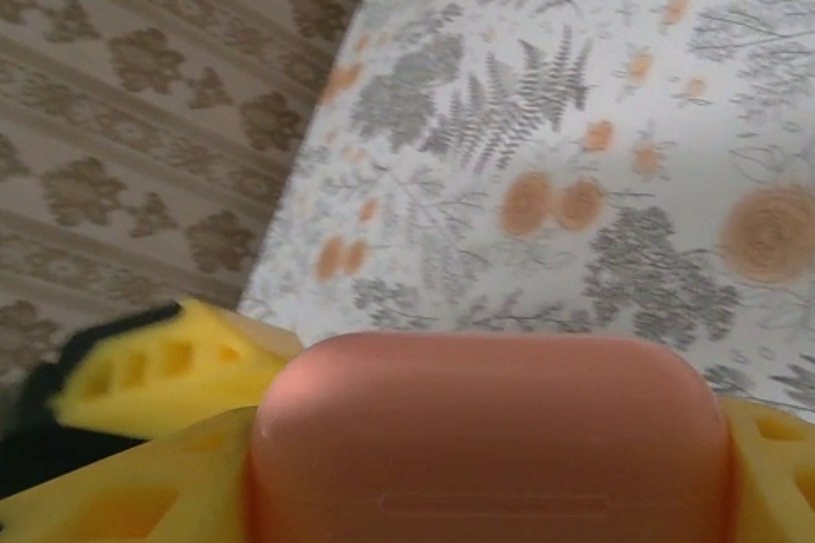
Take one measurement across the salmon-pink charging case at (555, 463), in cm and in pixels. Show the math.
Actual size ≈ 5.4 cm
Opposite edges: (249, 463), (727, 463)
Size in the image = 727 − 249 = 478 px
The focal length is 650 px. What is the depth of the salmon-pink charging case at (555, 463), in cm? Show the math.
Distance from the camera = focal length × actual size ÷ size in the image = 650 × 5.4 ÷ 478 = 7.3 cm
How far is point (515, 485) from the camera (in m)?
0.07
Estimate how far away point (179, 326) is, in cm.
15.8
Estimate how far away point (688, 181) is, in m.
0.30
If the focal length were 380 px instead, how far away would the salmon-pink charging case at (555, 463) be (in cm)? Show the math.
Distance from the camera = focal length × actual size ÷ size in the image = 380 × 5.4 ÷ 478 = 4.3 cm
